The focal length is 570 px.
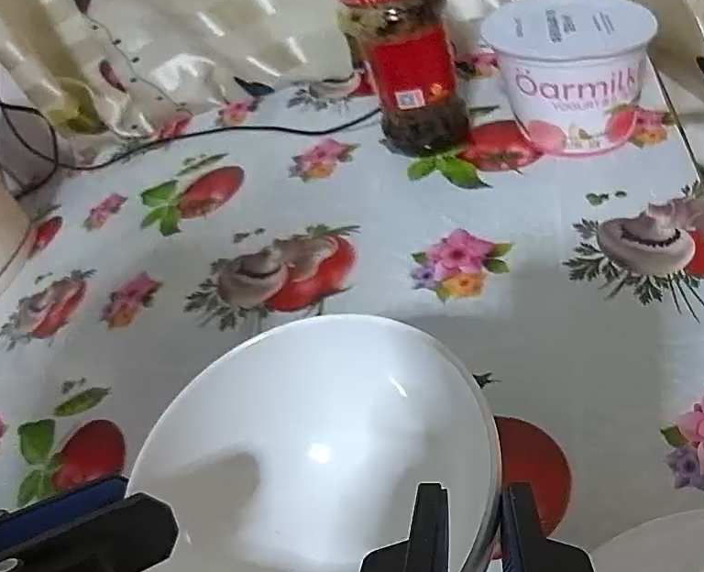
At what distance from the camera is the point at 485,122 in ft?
1.350

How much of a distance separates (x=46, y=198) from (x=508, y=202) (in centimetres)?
56.8

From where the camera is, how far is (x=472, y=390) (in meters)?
0.133

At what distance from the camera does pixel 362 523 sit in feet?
0.545

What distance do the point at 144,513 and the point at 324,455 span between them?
0.067 m

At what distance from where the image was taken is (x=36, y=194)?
66.0 centimetres

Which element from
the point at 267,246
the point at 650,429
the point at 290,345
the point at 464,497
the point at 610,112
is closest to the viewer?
the point at 464,497

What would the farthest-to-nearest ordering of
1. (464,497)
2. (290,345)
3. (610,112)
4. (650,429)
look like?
(610,112), (650,429), (290,345), (464,497)

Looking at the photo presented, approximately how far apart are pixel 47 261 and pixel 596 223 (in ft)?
1.630

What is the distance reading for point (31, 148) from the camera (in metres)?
0.631

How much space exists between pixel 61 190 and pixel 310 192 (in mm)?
394

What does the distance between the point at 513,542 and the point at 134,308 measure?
0.361 metres

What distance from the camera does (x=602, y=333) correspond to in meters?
0.253

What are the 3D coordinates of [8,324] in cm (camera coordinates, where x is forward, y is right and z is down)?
(46.5, -33.0, 2.4)

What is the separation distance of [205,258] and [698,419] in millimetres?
334

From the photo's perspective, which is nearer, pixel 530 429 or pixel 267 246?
pixel 530 429

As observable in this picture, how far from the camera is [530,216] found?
325mm

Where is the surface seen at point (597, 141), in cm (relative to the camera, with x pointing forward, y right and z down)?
(33.9, 15.7, -9.9)

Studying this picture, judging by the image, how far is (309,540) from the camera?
0.168 meters

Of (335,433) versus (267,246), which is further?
(267,246)

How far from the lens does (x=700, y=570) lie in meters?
0.130

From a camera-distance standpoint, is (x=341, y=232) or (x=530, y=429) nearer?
(x=530, y=429)

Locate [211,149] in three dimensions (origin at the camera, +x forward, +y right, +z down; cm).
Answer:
(53.0, -14.0, -13.3)
